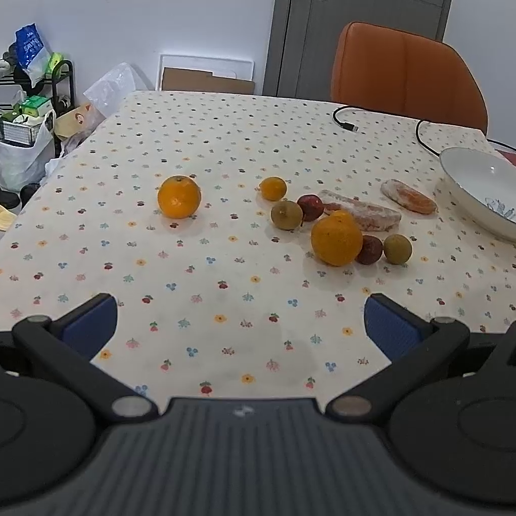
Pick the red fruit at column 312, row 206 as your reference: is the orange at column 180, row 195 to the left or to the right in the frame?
Left
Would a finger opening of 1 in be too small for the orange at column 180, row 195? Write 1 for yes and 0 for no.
1
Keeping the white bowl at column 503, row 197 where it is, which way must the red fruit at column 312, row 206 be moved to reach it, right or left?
Right
